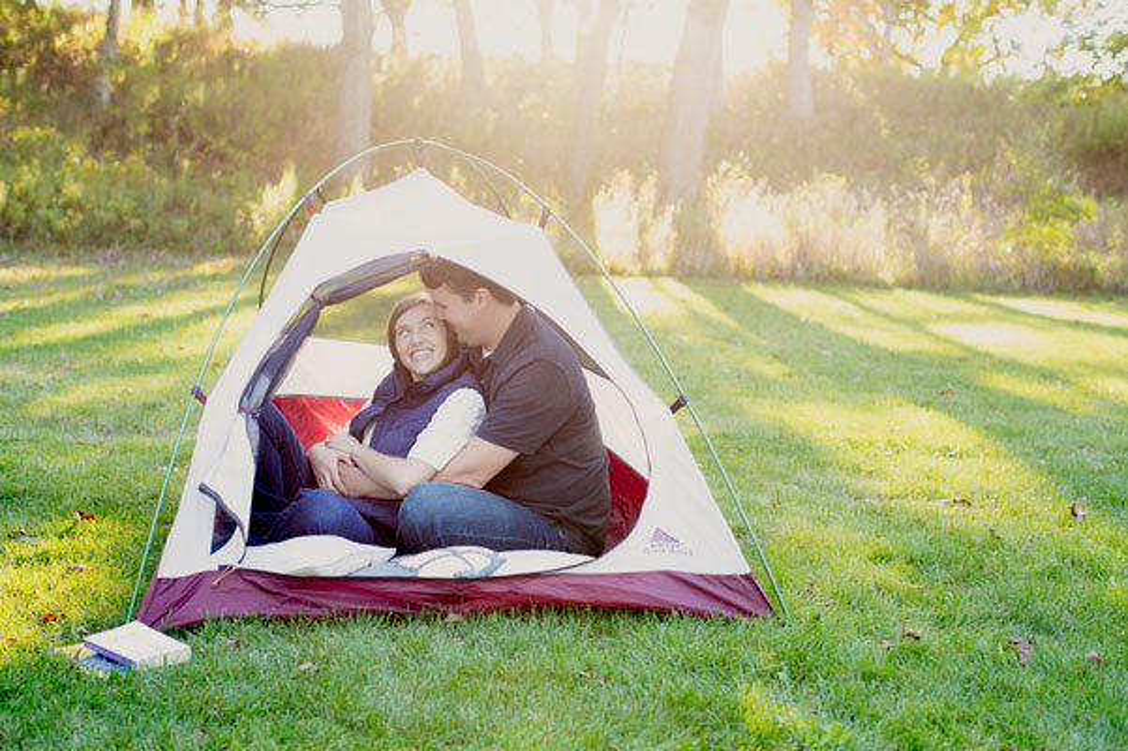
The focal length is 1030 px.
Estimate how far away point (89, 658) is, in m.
2.811
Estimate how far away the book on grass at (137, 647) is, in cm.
284.4
